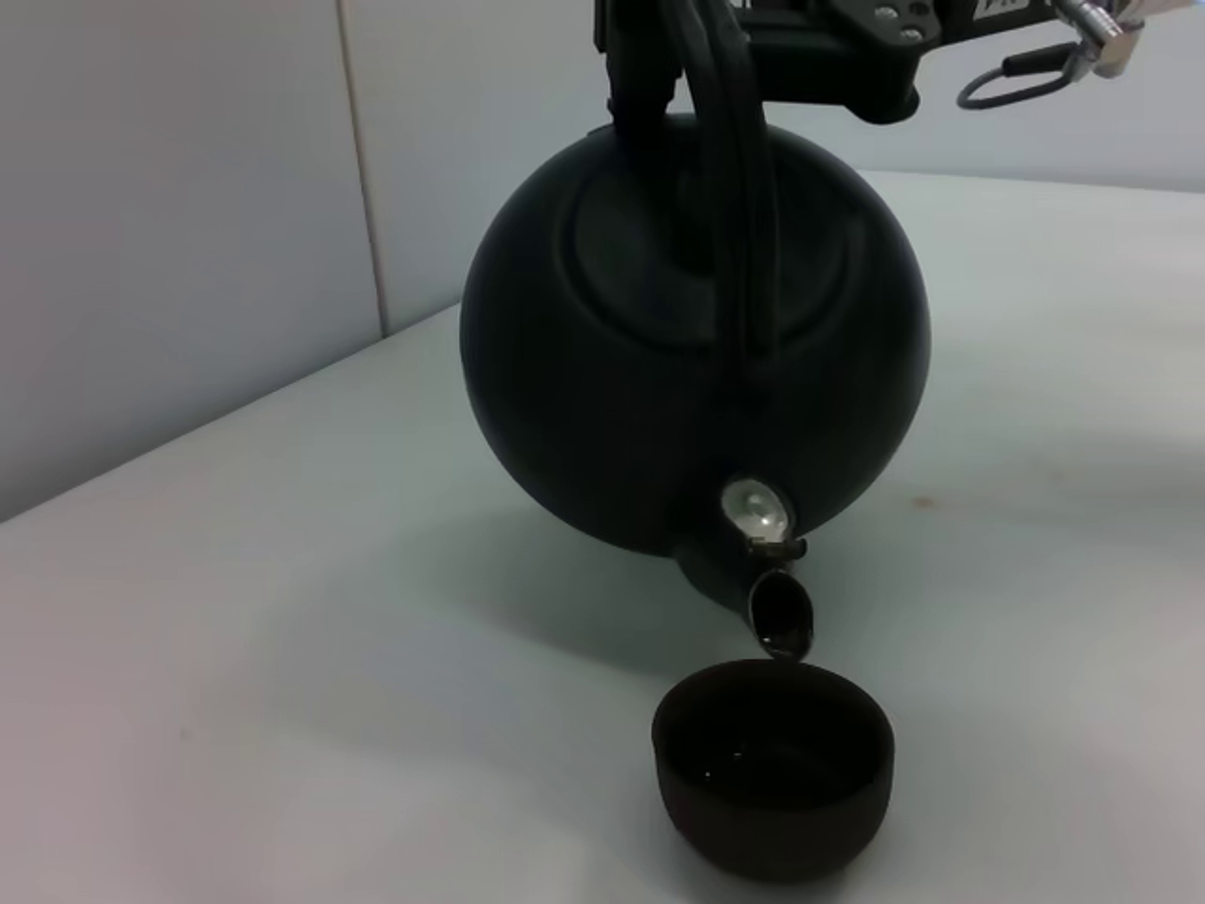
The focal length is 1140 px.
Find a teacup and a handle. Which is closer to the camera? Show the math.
Teacup: at (774, 771), depth ≈ 26.5 cm
Handle: at (723, 206), depth ≈ 23.9 cm
Compare the depths: 23.9 < 26.5
Answer: handle
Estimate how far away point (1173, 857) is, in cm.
24.5
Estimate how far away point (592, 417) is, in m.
0.27
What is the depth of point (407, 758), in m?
0.29
